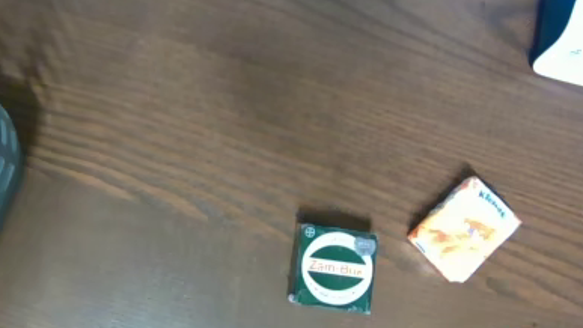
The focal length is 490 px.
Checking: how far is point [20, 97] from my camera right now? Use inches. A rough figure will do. Around 16 in.
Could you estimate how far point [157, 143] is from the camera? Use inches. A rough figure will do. The depth is 16 in.
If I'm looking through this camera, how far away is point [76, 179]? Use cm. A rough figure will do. Looks like 39 cm.
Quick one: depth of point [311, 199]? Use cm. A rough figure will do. Point [311, 199] sits about 42 cm away.
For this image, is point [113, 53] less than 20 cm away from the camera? no
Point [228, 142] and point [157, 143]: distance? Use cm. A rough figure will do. My estimate is 6 cm.
